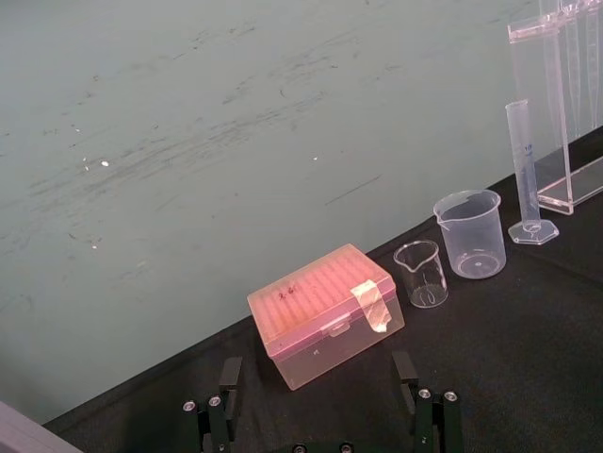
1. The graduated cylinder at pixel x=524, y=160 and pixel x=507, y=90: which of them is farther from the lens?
pixel x=507, y=90
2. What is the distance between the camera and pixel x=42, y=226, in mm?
581 millimeters
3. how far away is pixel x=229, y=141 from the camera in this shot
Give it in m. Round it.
0.62 meters
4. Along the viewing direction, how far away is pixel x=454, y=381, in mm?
261 millimeters
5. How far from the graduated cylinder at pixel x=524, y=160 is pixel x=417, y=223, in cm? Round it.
41 centimeters
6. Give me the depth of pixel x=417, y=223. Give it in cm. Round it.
74 centimeters
